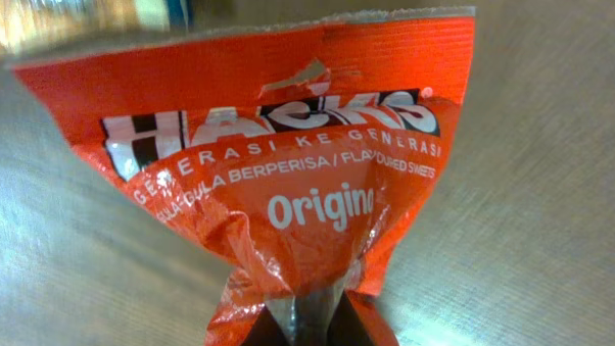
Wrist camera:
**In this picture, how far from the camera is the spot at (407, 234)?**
137 millimetres

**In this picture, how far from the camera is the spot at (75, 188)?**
137 millimetres

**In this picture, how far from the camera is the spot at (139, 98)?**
98 millimetres

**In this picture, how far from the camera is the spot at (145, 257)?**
141 millimetres

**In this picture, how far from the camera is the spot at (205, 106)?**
103 millimetres

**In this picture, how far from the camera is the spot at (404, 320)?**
143 millimetres

